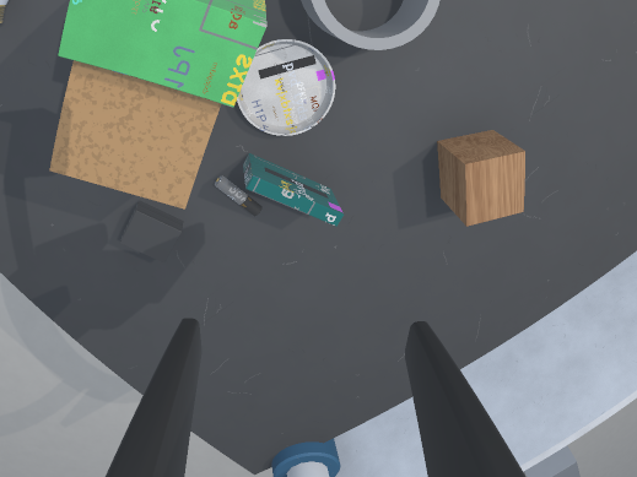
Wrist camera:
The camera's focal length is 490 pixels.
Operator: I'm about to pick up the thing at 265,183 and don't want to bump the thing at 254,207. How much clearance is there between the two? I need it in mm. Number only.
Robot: 17
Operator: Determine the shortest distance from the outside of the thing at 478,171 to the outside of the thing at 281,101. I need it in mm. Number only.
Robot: 103
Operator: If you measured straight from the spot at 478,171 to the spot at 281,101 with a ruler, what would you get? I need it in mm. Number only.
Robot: 162
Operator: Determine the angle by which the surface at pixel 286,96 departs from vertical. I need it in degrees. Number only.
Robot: 90
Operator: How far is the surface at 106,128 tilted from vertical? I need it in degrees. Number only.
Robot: 90
